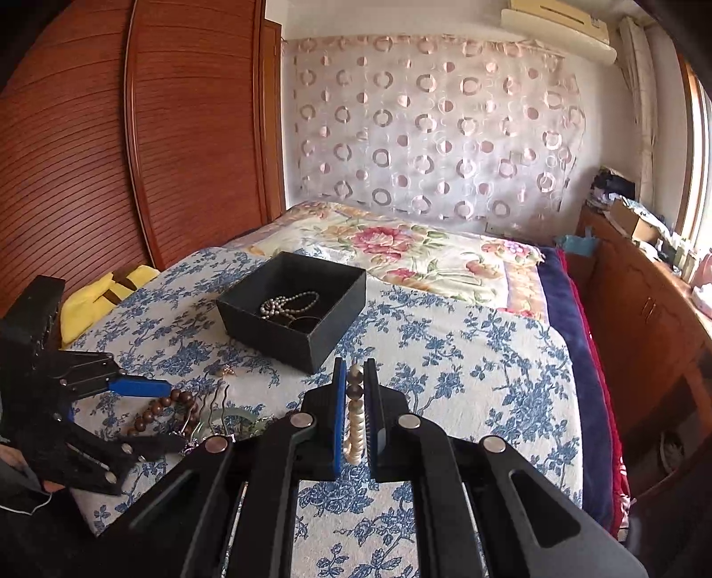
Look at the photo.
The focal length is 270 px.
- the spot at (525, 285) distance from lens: 0.93 m.
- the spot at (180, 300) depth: 0.37 m.
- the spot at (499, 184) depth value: 1.67 m.
